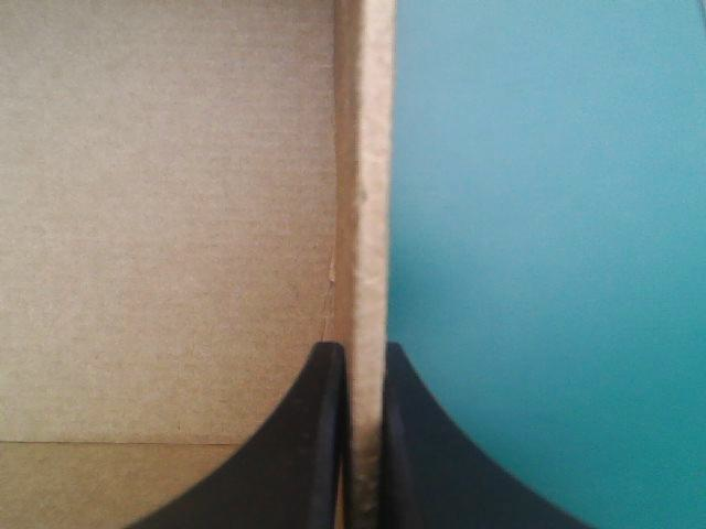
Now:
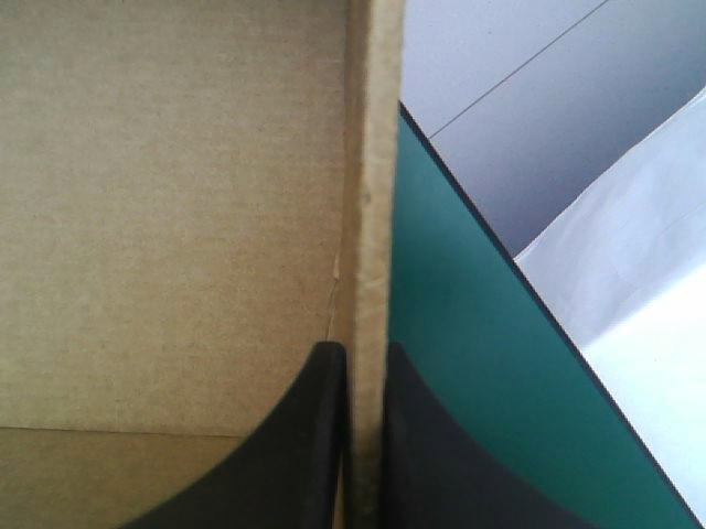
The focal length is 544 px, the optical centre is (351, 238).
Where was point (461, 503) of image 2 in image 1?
on the gripper
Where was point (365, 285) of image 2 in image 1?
moved
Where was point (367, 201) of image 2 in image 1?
moved
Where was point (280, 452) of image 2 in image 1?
on the gripper
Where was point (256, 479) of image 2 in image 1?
on the gripper
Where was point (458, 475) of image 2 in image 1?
on the gripper
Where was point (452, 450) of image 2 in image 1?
on the gripper
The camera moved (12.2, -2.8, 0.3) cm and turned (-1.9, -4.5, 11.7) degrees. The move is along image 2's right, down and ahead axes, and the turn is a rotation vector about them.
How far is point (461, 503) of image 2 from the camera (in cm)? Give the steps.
Same point in image 1: it moves with the camera, so can't triangulate
Depth ≈ 6.5 cm
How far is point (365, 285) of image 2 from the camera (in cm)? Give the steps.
Same point in image 1: it moved, so can't triangulate
Depth ≈ 8.6 cm
